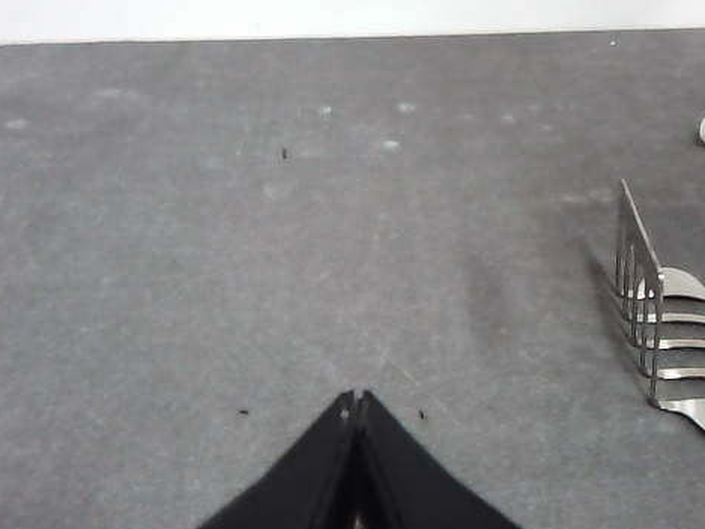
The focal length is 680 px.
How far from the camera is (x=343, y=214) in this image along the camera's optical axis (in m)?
0.415

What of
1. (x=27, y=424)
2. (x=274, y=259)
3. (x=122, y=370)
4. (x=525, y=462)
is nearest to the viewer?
(x=525, y=462)

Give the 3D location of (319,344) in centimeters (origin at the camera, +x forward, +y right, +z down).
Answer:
(31.4, -1.5, 3.7)

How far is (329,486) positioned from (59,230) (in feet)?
1.178

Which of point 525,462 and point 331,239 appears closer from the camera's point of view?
point 525,462

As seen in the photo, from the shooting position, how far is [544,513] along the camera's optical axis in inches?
9.32

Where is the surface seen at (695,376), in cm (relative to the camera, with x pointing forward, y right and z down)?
(29.0, 14.6, 4.8)

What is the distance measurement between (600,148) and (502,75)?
0.162 meters

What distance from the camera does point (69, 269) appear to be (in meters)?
0.371

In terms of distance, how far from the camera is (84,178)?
46.3 cm

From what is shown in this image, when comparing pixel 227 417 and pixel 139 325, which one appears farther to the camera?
pixel 139 325

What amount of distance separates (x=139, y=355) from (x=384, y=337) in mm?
112

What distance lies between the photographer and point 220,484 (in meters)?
0.250

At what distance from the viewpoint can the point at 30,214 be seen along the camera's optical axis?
424 mm

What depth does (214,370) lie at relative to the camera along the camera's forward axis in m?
0.302

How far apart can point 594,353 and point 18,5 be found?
0.673 metres

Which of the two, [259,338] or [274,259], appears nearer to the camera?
[259,338]

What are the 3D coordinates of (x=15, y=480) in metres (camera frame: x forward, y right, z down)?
(0.254, -0.125, 0.080)

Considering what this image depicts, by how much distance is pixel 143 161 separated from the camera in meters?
0.484

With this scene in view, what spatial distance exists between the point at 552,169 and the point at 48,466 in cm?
35.1

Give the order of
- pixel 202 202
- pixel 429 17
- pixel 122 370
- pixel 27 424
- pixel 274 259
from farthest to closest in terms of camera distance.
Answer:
pixel 429 17 > pixel 202 202 > pixel 274 259 > pixel 122 370 > pixel 27 424

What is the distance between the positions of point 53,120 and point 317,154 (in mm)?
227

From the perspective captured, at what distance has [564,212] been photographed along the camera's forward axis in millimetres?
411
